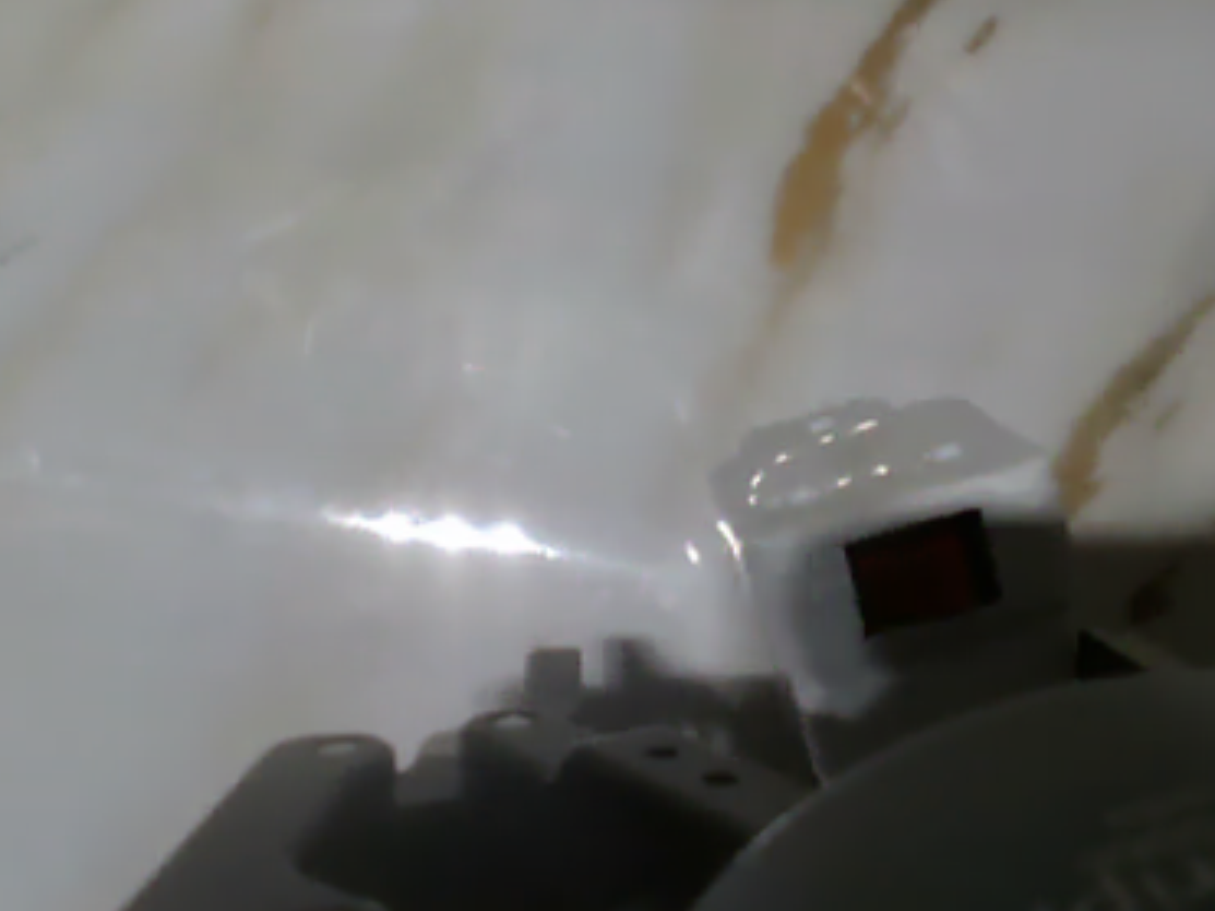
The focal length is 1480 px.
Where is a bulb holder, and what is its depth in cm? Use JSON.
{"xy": [895, 555], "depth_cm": 19.7}
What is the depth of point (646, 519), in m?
0.272
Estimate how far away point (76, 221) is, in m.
0.286
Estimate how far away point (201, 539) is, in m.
0.276
